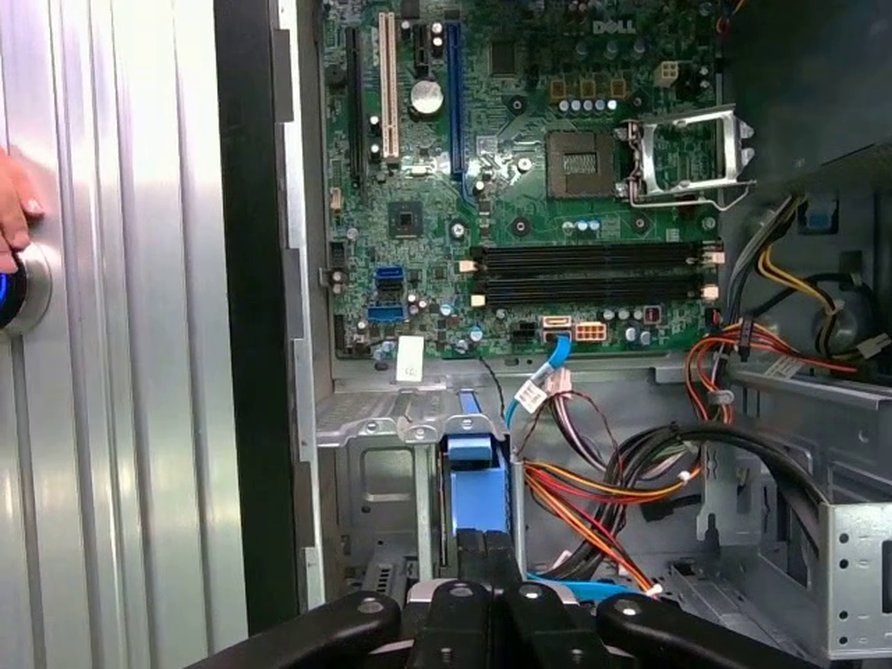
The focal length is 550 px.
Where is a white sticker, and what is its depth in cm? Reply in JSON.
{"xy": [410, 347], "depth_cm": 29.0}
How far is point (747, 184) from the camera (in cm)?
31.8
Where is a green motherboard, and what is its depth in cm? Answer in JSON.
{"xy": [484, 236], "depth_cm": 34.1}
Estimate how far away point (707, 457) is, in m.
0.308
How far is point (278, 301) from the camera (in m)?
0.190
